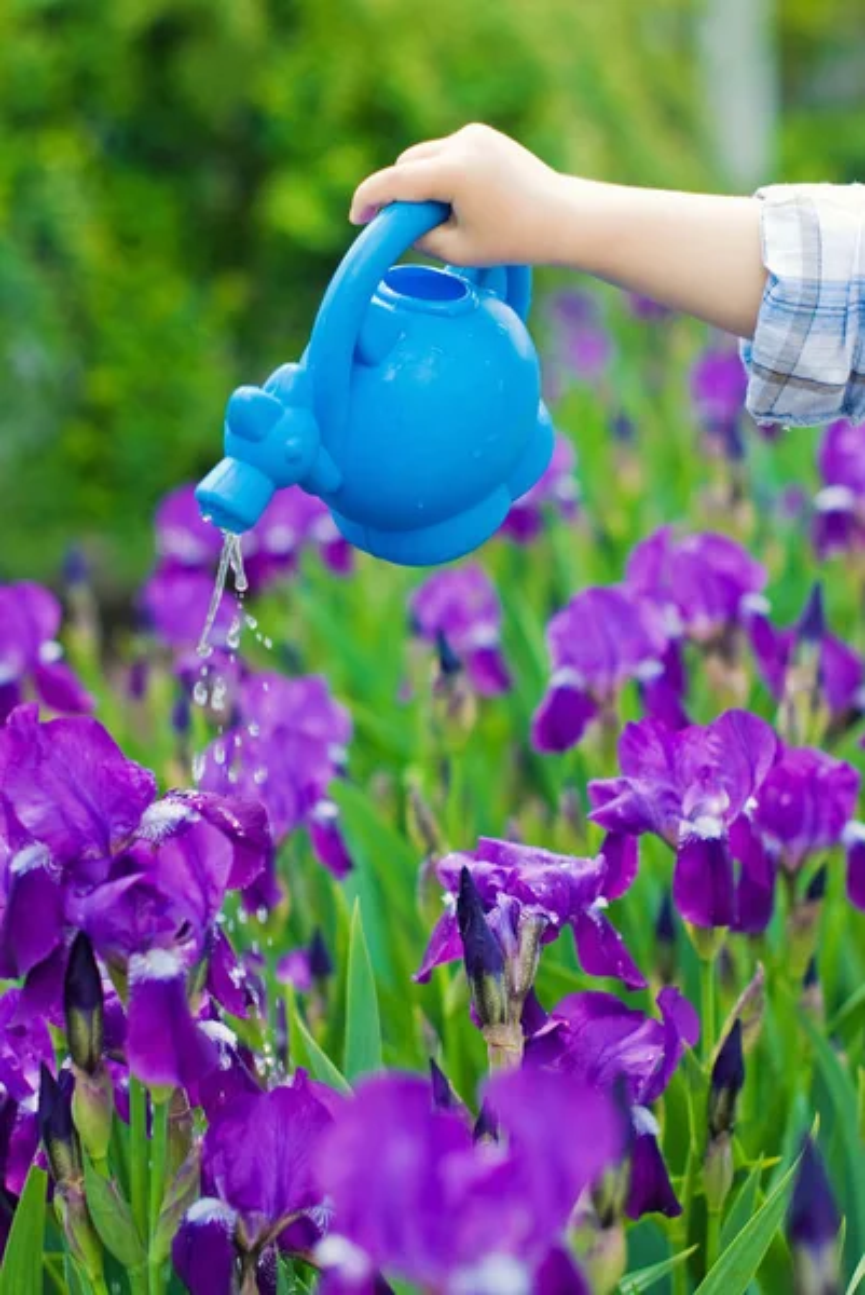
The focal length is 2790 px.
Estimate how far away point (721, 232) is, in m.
1.454
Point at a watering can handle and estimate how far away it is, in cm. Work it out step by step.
Pixel: (363, 290)
Endpoints: (307, 365), (449, 212)
Apparent span = sqrt((449 - 307)**2 + (365 - 212)**2) = 209 px
Actual span ~ 10.1 cm
Depth = focal length * actual span / apparent span = 2790 * 10.1 / 209 = 134.8 cm
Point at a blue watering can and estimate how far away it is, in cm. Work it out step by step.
Pixel: (395, 406)
Endpoints: (240, 532), (525, 268)
Apparent span = sqrt((525 - 240)**2 + (532 - 268)**2) = 388 px
Actual span ~ 19.4 cm
Depth = focal length * actual span / apparent span = 2790 * 19.4 / 388 = 139.5 cm
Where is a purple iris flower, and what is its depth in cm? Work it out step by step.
Pixel: (460, 1181)
Endpoints: (335, 1214), (620, 1140)
Apparent span = sqrt((620 - 335)**2 + (1214 - 1140)**2) = 294 px
Actual span ~ 10.4 cm
Depth = focal length * actual span / apparent span = 2790 * 10.4 / 294 = 98.7 cm
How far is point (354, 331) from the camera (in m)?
1.350
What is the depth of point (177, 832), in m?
1.208
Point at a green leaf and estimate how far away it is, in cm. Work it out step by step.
Pixel: (361, 1006)
Endpoints: (357, 903), (363, 1073)
Apparent span = sqrt((363 - 357)**2 + (1073 - 903)**2) = 170 px
Actual span ~ 9.0 cm
Depth = focal length * actual span / apparent span = 2790 * 9.0 / 170 = 147.7 cm
